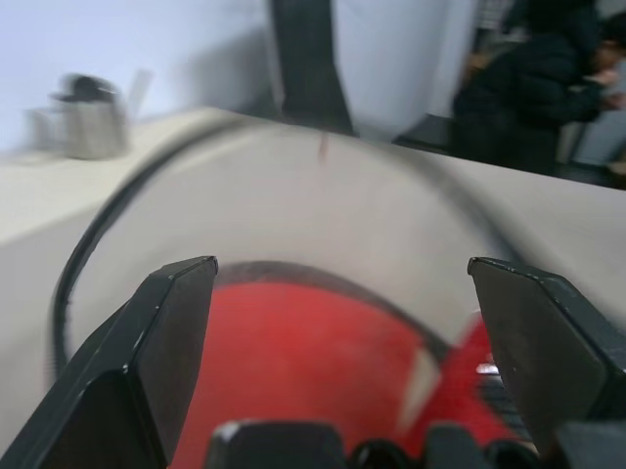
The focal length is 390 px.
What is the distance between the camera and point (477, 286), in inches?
4.0 in

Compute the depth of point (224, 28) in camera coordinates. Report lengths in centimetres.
84.9 cm

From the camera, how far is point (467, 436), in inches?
2.1 in

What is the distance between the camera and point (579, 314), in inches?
2.6 in

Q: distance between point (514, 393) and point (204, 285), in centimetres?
7.5 cm

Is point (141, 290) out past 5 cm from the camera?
yes

